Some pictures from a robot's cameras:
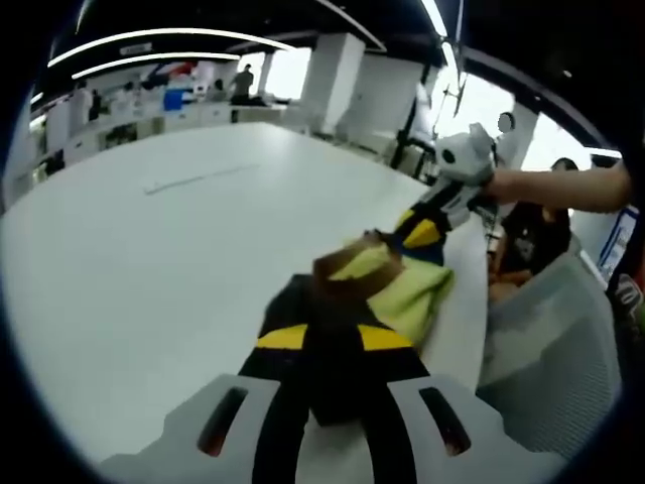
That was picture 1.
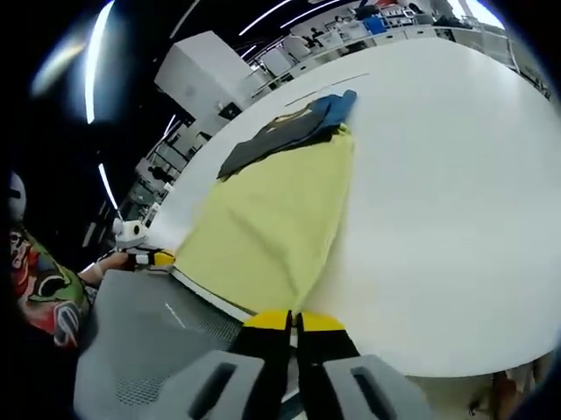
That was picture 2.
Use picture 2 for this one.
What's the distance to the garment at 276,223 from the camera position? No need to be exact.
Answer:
About 19 centimeters.
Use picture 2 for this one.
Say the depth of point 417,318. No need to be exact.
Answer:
About 8 centimeters.
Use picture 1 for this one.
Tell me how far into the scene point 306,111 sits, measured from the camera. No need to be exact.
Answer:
About 243 centimeters.
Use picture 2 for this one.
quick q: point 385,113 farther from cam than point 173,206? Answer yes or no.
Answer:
No.
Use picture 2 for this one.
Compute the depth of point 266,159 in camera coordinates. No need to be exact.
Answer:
About 30 centimeters.
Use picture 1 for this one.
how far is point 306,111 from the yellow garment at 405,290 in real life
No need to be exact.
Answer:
About 285 centimeters.
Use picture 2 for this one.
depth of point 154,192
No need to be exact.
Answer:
About 476 centimeters.
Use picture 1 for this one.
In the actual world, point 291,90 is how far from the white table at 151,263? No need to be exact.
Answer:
About 562 centimeters.
